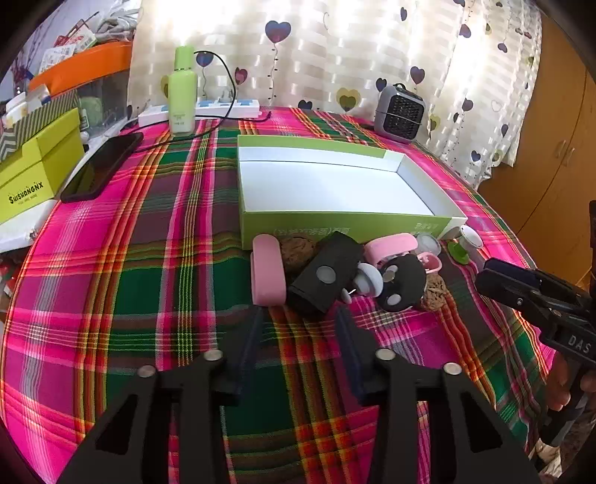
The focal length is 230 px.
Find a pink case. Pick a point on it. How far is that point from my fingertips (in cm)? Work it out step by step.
Where the fingertips would meet: pixel (297, 312), depth: about 13.1 cm
Pink case: pixel (267, 274), depth: about 13.4 cm
Forward = object depth - fingertip depth = 13.4 - 13.1 = 0.3 cm
Right of the fingertips: about -1.8 cm
Down from the fingertips: about -2.2 cm
Total distance = sqrt(forward^2 + right^2 + down^2) = sqrt(0.3^2 + (-1.8)^2 + (-2.2)^2) = 2.9 cm
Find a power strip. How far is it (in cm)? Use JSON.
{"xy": [201, 110], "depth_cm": 35.1}
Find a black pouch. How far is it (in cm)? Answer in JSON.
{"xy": [328, 276], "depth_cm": 14.0}
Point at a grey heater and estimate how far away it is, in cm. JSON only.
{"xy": [400, 112], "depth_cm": 40.8}
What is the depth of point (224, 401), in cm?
6.4
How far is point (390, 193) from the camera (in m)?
0.268
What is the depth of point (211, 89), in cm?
45.3
